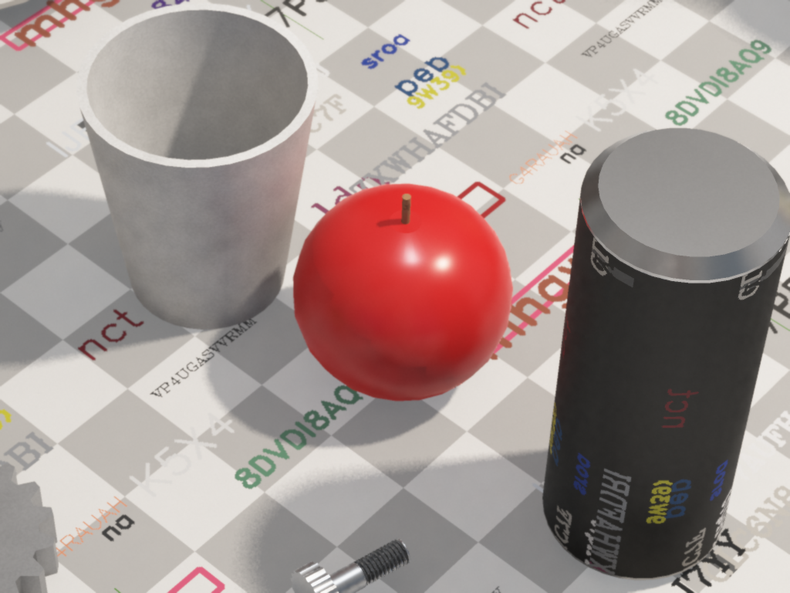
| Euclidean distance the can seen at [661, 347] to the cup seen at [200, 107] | 20.1 cm |
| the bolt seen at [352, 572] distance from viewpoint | 62.2 cm |
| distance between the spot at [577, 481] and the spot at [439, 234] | 8.4 cm |
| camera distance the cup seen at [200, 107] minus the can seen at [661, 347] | 13.9 cm |
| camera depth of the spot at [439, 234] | 64.6 cm |
